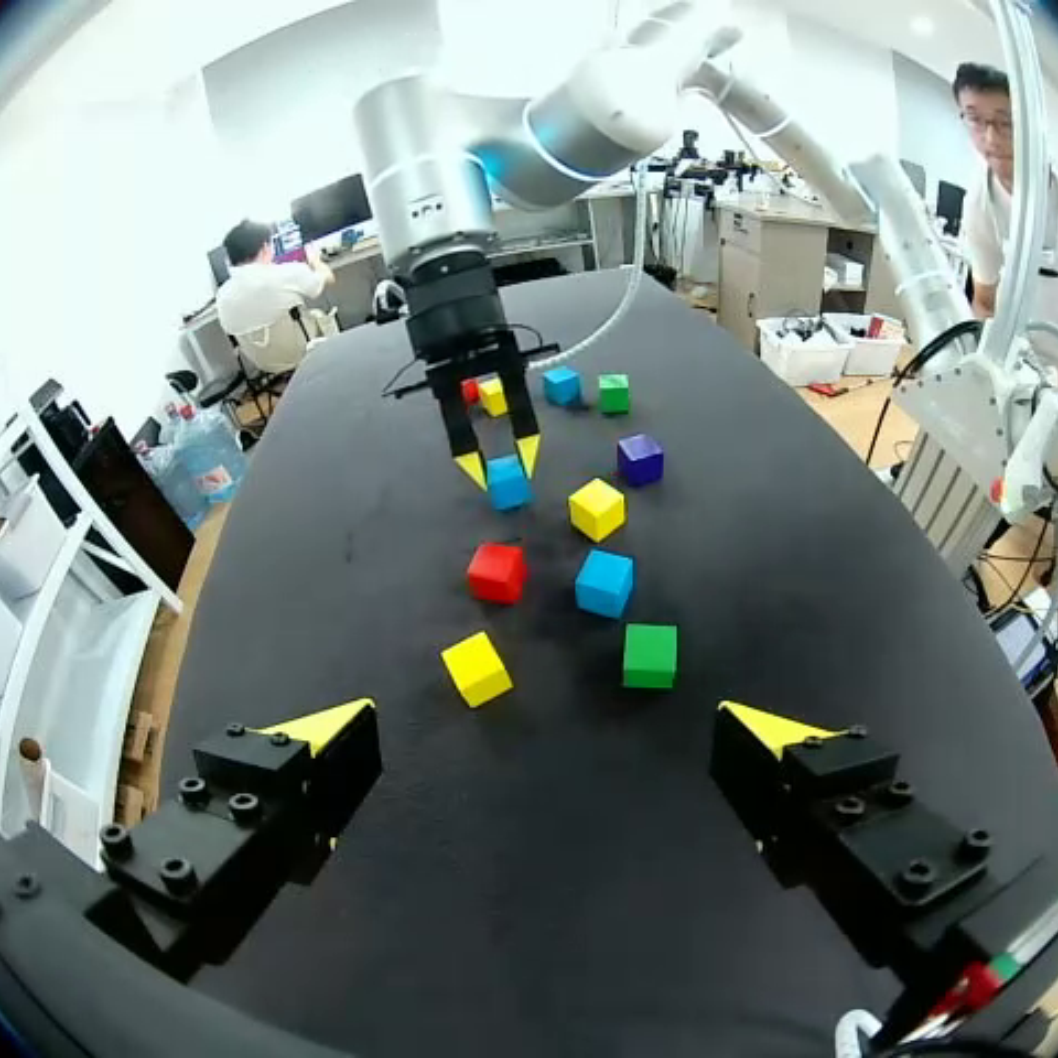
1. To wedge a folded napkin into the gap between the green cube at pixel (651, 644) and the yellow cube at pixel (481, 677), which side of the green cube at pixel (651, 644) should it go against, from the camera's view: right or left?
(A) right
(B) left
B
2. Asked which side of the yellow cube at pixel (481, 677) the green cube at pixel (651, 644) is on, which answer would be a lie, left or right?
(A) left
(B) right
A
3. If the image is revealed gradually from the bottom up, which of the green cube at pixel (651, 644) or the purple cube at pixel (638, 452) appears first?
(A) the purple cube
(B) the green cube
B
